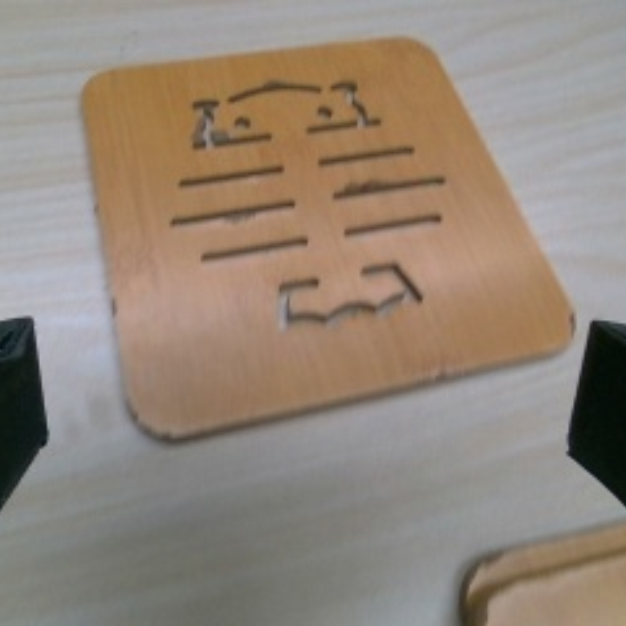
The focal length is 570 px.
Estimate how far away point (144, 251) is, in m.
0.181
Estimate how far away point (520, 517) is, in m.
0.153
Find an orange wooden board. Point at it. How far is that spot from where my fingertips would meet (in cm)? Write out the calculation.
Where the fingertips would meet: at (304, 351), depth ≈ 11.4 cm
Orange wooden board: at (329, 269), depth ≈ 18.3 cm
Forward = object depth − fingertip depth = 18.3 − 11.4 = 6.9 cm
Right of the fingertips ≈ 1.4 cm
Down from the fingertips ≈ -2.2 cm
Distance = √(forward² + right² + down²) = √(6.9² + 1.4² + (-2.2)²) = 7.4 cm
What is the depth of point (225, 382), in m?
0.164
